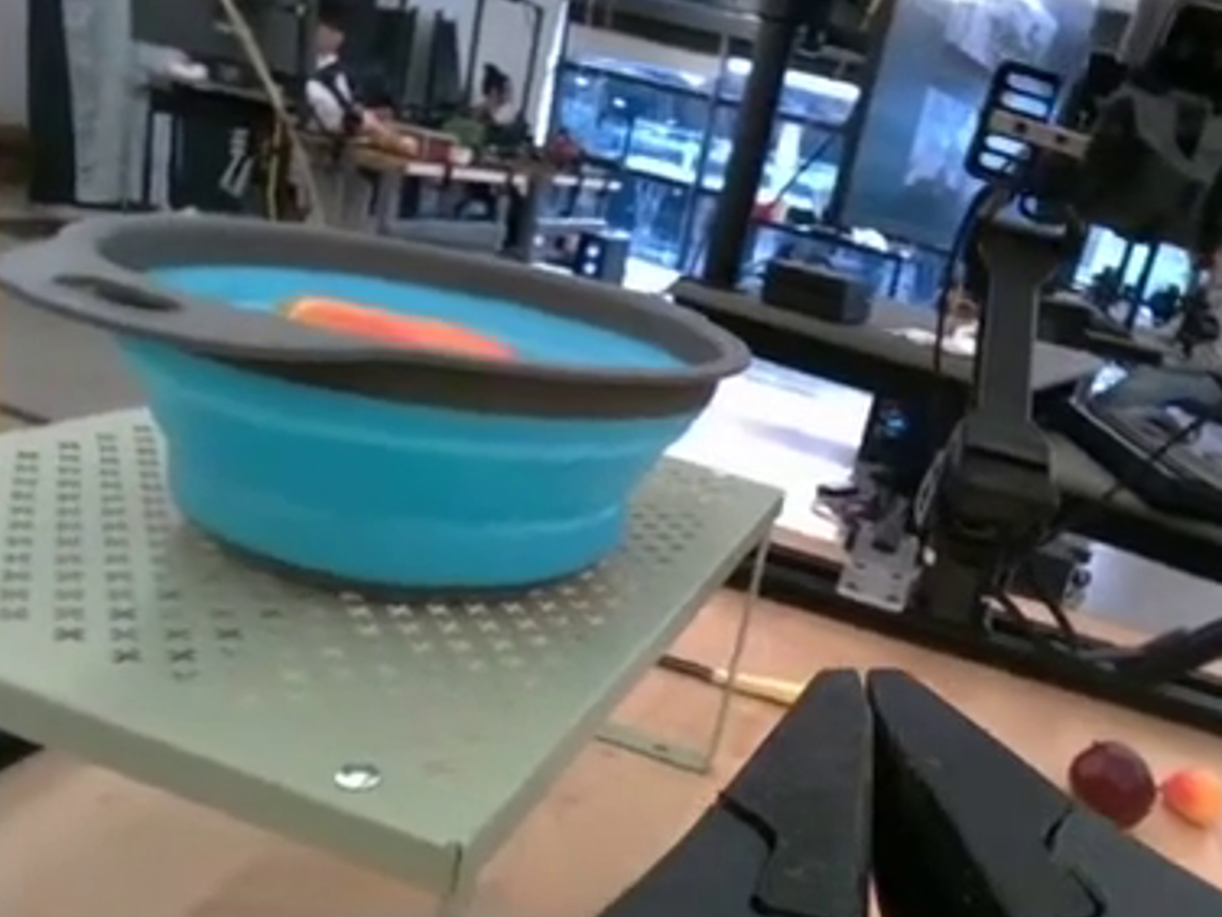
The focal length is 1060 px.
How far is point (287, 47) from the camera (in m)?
4.56
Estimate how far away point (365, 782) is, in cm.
21.6
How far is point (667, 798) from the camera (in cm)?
51.2
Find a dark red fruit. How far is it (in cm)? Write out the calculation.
Position in the image: (1109, 772)
Edges: (1077, 756), (1152, 806)
Apparent size = √((1152 − 1077)² + (806 − 756)²) = 90 px
Real size ≈ 4.8 cm
Depth = focal length × real size ÷ apparent size = 1060 × 4.8 ÷ 90 = 56.5 cm
